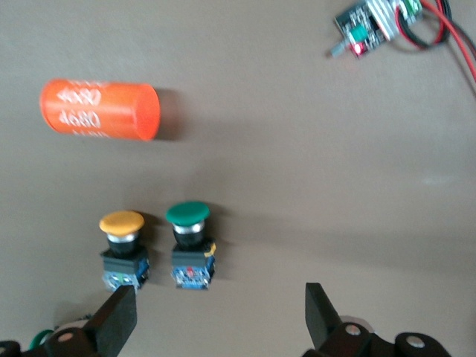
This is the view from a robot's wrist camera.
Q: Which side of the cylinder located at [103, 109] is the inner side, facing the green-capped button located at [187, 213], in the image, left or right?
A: right
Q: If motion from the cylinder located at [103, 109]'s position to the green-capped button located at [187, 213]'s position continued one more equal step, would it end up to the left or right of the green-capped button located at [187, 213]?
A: right
